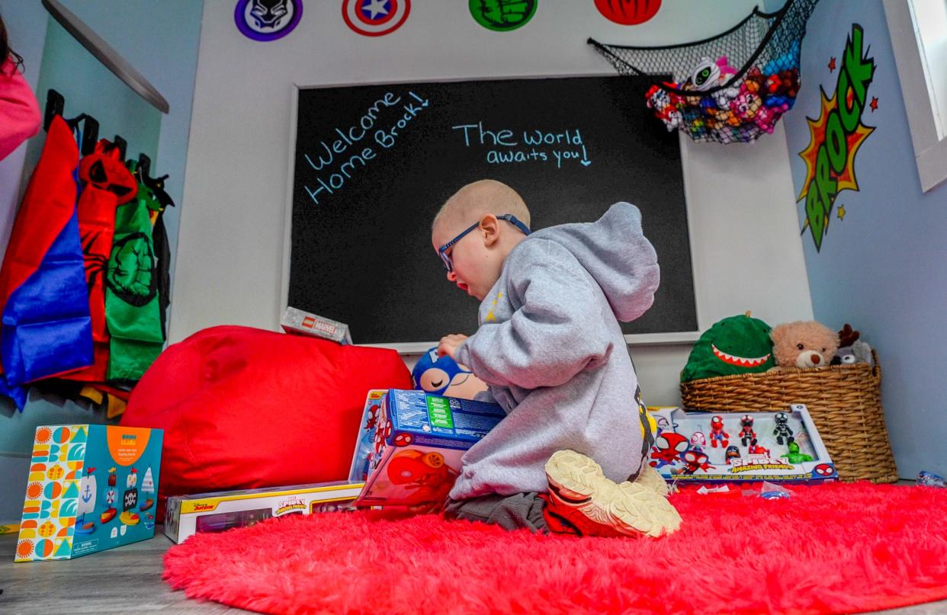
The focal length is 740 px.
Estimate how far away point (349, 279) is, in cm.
208.5
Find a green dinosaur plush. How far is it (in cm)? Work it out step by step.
Position in the image: (731, 349)
Edge pixels: (681, 371), (769, 335)
Apparent size = √((769 − 681)² + (371 − 335)²) = 95 px
Real size ≈ 23.0 cm
Depth = focal length × real size ÷ apparent size = 740 × 23.0 ÷ 95 = 179.2 cm
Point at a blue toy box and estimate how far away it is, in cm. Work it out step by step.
Position in the image: (415, 446)
Edge pixels: (352, 482), (496, 404)
Apparent size = √((496 − 352)² + (482 − 404)²) = 164 px
Real size ≈ 27.9 cm
Depth = focal length × real size ÷ apparent size = 740 × 27.9 ÷ 164 = 125.9 cm
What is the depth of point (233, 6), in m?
2.38
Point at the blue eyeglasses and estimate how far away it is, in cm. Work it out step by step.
Position in the image: (470, 228)
Edge pixels: (438, 254), (518, 219)
Apparent size = √((518 − 438)² + (254 − 219)²) = 87 px
Real size ≈ 16.9 cm
Depth = focal length × real size ÷ apparent size = 740 × 16.9 ÷ 87 = 143.7 cm
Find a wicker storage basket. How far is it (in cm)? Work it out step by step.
Position in the image: (826, 406)
Edge pixels: (681, 383), (887, 436)
Apparent size = √((887 − 681)² + (436 − 383)²) = 213 px
Real size ≈ 47.6 cm
Depth = focal length × real size ÷ apparent size = 740 × 47.6 ÷ 213 = 165.4 cm
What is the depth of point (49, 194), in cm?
158.7
